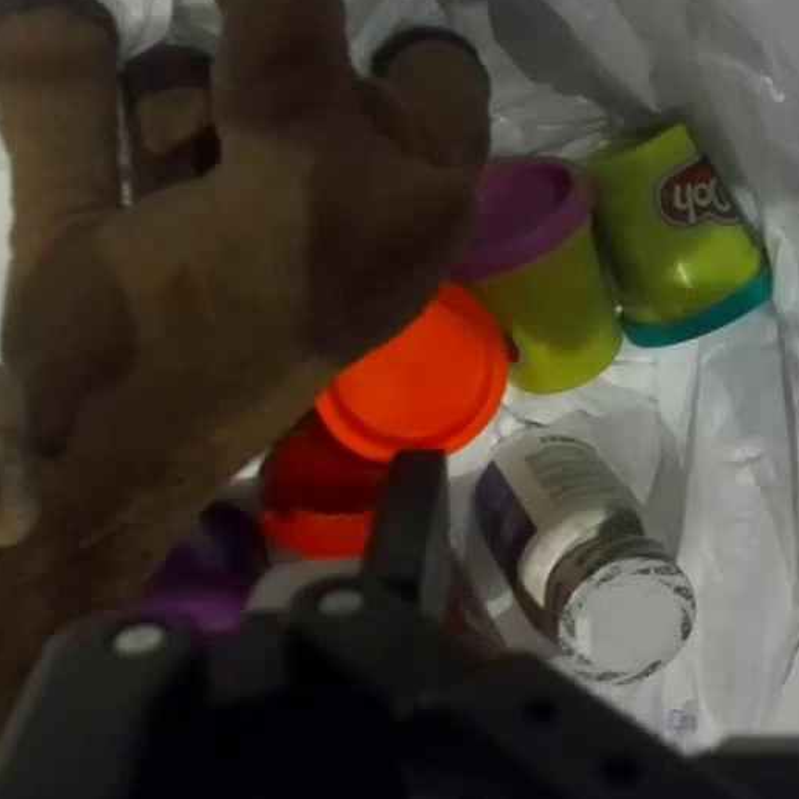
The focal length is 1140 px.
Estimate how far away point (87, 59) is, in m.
0.226
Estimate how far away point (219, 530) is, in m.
0.326
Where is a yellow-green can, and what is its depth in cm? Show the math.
Position in the image: (559, 318)
Endpoints: (505, 157), (557, 392)
Span in the image = √((557 - 505)² + (392 - 157)²) = 241 px
Actual span ≈ 6.8 cm
Distance from the camera = focal length × actual span / span in the image = 1140 × 6.8 / 241 = 32.2 cm
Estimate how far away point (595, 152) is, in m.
0.328
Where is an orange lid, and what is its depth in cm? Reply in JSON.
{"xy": [415, 373], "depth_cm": 29.1}
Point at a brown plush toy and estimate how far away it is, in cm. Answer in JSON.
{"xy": [211, 312], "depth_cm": 20.2}
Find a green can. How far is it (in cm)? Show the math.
Position in the image: (675, 233)
Endpoints: (653, 132), (704, 335)
Span in the image = √((704 - 653)² + (335 - 132)²) = 209 px
Actual span ≈ 5.8 cm
Distance from the camera = focal length × actual span / span in the image = 1140 × 5.8 / 209 = 31.6 cm
